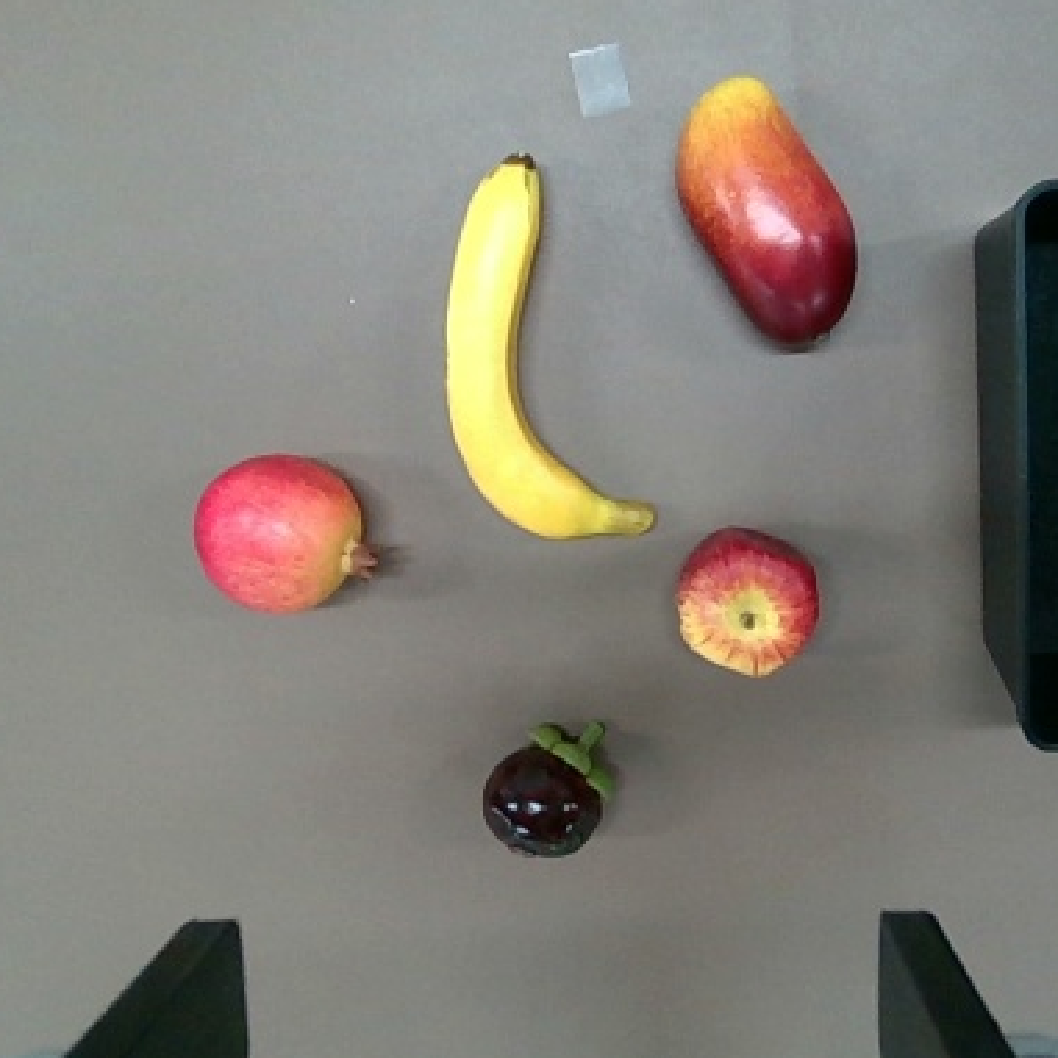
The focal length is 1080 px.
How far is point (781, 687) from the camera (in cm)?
57.2
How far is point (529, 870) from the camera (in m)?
0.60
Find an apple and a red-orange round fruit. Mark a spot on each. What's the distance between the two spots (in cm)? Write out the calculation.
Apple: pixel (745, 601), depth ≈ 50.0 cm
Red-orange round fruit: pixel (281, 537), depth ≈ 49.7 cm
Difference in the image plane ≈ 21.7 cm
Depth difference = 50.0 − 49.7 = 0.3 cm
Straight-line distance = √(difference in the image plane² + depth difference²) = √(21.7² + 0.3²) = 21.7 cm
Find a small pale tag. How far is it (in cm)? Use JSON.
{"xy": [603, 81], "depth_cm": 50.7}
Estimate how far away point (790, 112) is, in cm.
50.7
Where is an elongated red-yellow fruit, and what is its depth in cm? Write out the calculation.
Location: (767, 215)
Opposite edges: (696, 104), (838, 323)
Size in pixels = √((838 − 696)² + (323 − 104)²) = 261 px
Physical size ≈ 11.5 cm
Distance = focal length × physical size / size in pixels = 1080 × 11.5 / 261 = 47.6 cm
